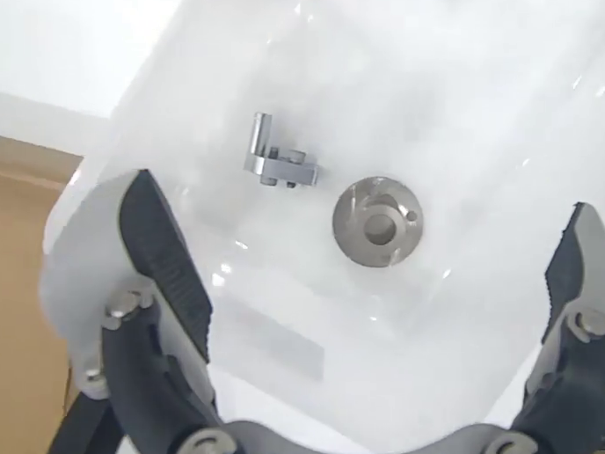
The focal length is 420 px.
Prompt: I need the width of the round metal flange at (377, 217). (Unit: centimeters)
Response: Best guess: 5.6 centimeters.

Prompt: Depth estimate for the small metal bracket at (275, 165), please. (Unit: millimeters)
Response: 236 millimeters from the camera.

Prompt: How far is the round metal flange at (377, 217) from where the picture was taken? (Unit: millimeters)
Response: I'd estimate 255 millimeters.

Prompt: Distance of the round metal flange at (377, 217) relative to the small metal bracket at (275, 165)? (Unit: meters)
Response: Best guess: 0.069 meters.

